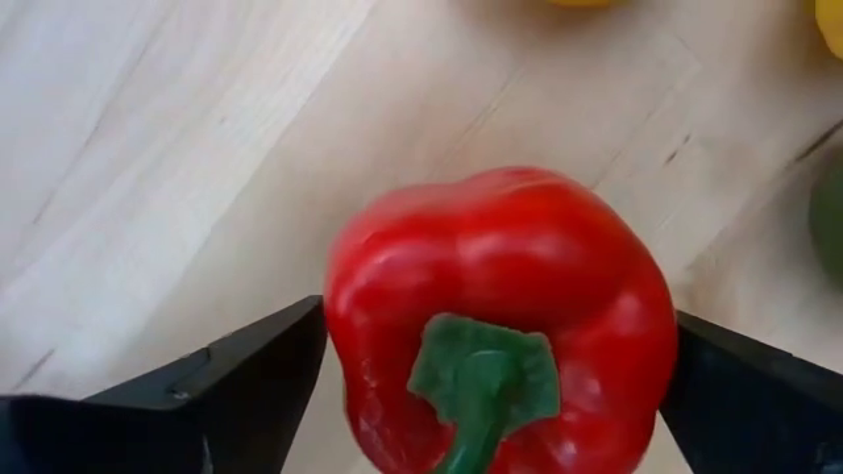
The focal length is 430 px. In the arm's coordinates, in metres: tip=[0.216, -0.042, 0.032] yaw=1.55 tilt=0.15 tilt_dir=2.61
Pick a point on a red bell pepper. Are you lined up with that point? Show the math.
Red bell pepper: at (501, 303)
Spot straight below the gripper: (464, 315)
Error right in the picture ≈ 0.004 m
Error up in the picture ≈ 0.011 m
Picture right, in the arm's axes = (cos(yaw), sin(yaw)) = (cos(1.55), sin(1.55)) = (0.021, 1.000)
Picture up, in the arm's axes = (-sin(yaw), cos(yaw)) = (-1.000, 0.021)
Move = error right * picture right + error up * picture up = 0.004 * (0.021, 1.000) + 0.011 * (-1.000, 0.021) = (-0.011, 0.004) m
Goal = tip + move = (0.216, -0.042) + (-0.011, 0.004) = (0.205, -0.038) m
Length of the move = sqrt((-0.011)^2 + 0.004^2) = 0.012 m
Lined up (within 0.02 m)? 0.012 < 0.02, so yes
